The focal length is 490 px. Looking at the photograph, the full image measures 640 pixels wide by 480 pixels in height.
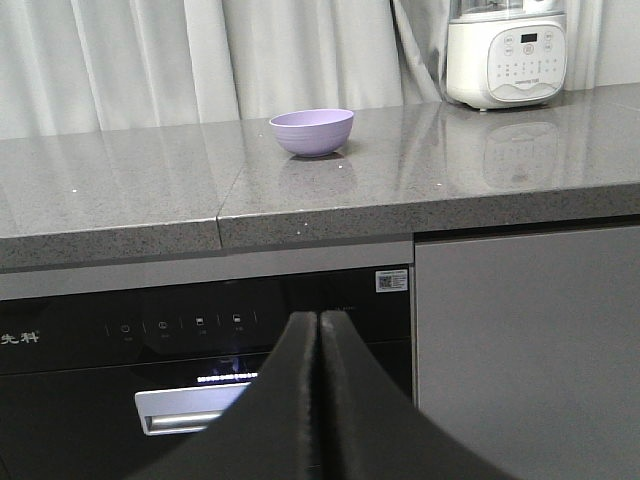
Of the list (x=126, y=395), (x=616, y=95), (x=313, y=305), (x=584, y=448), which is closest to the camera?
(x=313, y=305)

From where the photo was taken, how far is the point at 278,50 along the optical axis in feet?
3.676

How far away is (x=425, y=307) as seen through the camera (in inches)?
24.90

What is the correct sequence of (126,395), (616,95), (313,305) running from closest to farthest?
(313,305)
(126,395)
(616,95)

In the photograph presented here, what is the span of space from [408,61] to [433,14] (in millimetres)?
115

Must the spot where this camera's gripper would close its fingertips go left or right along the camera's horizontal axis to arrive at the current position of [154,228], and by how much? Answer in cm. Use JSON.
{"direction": "left", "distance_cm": 18.8}

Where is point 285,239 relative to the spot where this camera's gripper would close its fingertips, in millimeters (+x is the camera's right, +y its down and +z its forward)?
(-40, -13, 456)

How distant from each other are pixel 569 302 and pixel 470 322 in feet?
0.403

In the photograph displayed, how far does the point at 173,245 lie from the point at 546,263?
0.443 m

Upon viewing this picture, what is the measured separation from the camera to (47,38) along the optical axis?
1.090m

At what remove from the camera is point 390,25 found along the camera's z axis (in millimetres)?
1092

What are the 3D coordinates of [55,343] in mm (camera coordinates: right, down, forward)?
(-340, 153, 646)

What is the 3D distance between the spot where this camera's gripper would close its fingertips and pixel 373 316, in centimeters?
53.3

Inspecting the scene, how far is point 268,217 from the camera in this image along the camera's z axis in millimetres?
566

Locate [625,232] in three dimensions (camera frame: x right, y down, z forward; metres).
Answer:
(0.356, 0.009, 0.589)

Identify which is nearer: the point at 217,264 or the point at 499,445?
the point at 217,264

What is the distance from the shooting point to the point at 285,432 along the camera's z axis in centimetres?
6.9

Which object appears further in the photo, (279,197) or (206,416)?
(206,416)

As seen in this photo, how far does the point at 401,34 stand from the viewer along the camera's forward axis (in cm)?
110.3

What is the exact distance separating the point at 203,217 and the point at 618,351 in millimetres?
558

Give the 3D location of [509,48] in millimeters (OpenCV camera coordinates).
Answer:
(339, -317, 903)

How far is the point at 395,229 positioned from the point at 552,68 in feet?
1.868

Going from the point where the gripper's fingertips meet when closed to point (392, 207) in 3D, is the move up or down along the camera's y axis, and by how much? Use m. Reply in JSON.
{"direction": "up", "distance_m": 0.049}

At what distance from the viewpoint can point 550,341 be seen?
0.652 metres

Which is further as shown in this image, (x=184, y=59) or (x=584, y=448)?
(x=184, y=59)

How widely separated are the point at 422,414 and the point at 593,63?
124.6cm

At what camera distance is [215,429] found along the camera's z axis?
70 mm
